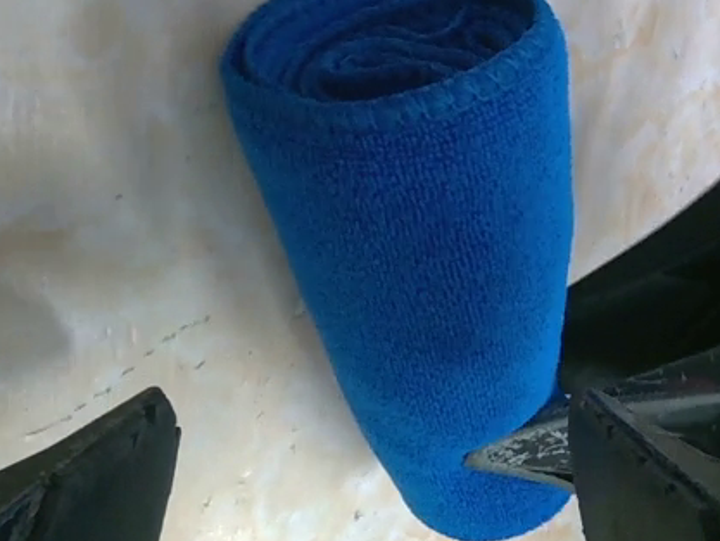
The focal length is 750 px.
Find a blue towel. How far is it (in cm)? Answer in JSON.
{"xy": [396, 64], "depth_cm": 15.5}
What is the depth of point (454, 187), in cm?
14.2
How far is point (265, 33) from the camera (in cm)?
16.0
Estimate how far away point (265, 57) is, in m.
0.16
